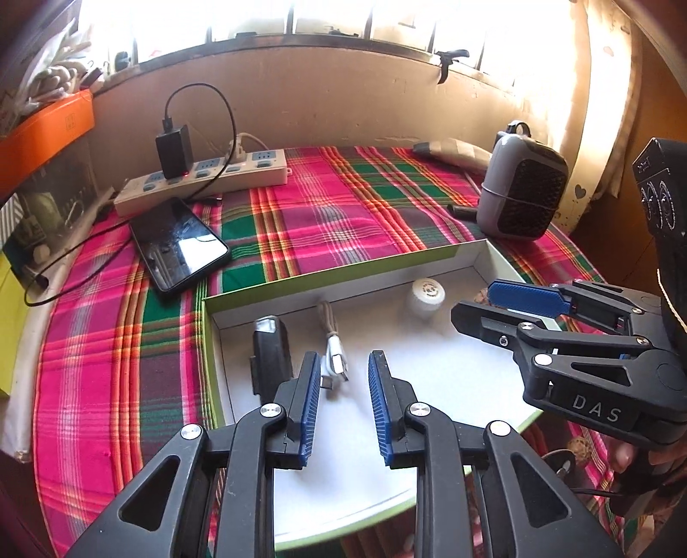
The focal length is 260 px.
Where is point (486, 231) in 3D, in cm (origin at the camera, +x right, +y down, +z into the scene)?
(17.4, -7.2, 28.1)

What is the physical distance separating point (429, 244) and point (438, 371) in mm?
143

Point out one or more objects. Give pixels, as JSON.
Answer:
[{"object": "cable", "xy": [333, 344]}]

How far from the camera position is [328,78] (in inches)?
14.05

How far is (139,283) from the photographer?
193 millimetres

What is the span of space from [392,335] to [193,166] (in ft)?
1.129

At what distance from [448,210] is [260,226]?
0.236 metres

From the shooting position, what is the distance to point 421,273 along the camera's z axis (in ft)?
0.708

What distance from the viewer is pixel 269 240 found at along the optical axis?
24.0 cm

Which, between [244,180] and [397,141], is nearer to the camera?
[244,180]

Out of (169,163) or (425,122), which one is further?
(425,122)

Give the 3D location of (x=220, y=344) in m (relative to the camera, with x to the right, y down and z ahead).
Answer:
(-0.084, 0.036, 0.165)

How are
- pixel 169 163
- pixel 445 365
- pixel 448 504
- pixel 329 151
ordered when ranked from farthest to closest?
1. pixel 329 151
2. pixel 169 163
3. pixel 445 365
4. pixel 448 504

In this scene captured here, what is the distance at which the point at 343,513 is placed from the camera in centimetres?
10.7

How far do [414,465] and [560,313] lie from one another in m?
0.131

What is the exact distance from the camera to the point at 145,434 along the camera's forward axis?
11.7cm

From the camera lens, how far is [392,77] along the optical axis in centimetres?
37.5

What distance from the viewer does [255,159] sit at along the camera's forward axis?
31.7 cm
